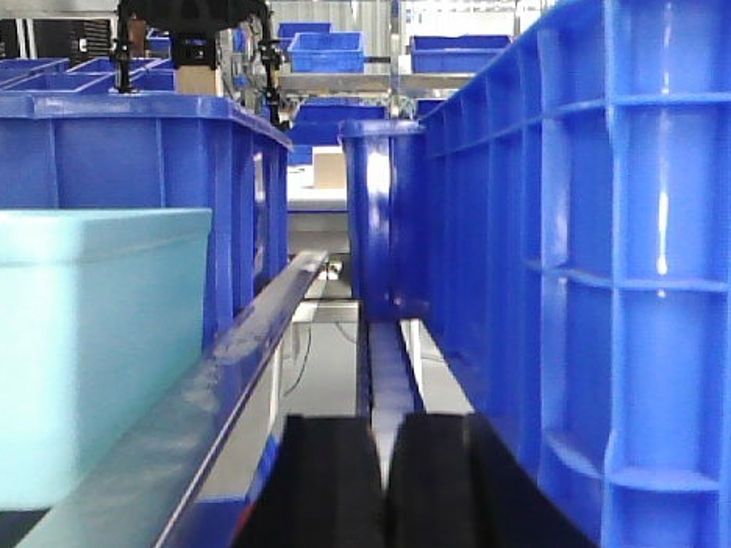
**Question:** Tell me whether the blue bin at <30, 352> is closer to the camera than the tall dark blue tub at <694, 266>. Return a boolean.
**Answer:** False

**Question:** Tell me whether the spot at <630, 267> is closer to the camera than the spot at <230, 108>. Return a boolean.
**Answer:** True

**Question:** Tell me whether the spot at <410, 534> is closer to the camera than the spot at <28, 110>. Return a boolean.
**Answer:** True

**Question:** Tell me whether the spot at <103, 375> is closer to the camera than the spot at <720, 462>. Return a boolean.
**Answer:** False

